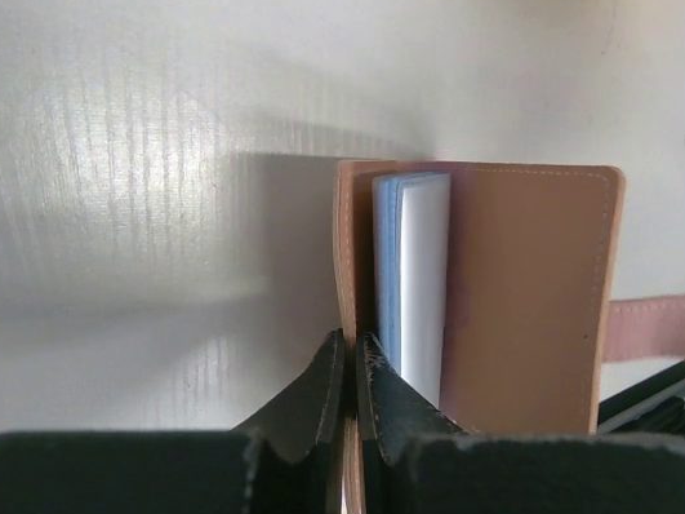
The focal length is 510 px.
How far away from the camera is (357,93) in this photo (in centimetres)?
17.1

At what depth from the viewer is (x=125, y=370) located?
0.471 ft

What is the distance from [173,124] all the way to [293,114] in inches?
1.48

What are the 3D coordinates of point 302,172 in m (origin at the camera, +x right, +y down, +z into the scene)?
(-0.014, -0.027, 0.165)

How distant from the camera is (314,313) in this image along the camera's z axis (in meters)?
0.178

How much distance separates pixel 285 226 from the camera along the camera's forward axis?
0.165 meters

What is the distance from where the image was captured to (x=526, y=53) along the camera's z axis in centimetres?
21.7

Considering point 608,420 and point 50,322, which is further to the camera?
point 608,420

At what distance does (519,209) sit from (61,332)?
13.9 cm

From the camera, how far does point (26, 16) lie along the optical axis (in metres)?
0.116

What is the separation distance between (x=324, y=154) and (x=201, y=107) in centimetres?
4.3

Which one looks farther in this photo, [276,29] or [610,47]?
[610,47]

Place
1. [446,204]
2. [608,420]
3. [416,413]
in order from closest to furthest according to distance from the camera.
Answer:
1. [416,413]
2. [446,204]
3. [608,420]

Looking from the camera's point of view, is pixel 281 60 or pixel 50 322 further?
pixel 281 60

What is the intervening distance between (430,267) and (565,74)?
0.454 feet

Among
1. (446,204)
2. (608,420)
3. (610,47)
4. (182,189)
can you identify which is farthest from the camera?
(608,420)

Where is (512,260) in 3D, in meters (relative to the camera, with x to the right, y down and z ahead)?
(0.056, 0.001, 0.166)

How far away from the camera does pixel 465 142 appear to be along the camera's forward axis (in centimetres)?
20.5

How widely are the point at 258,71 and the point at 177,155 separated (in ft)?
0.115

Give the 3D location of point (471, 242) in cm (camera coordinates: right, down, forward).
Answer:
(4.4, -0.5, 17.4)

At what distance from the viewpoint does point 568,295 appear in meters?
0.153

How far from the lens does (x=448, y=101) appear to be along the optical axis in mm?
196

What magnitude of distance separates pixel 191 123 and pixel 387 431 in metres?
0.105
